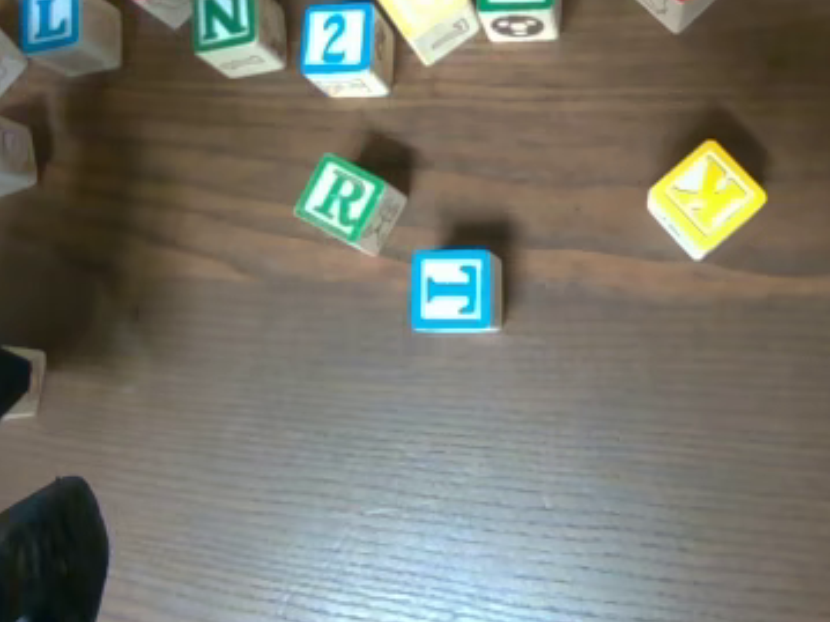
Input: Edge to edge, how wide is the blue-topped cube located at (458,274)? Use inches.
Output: 1.3 inches
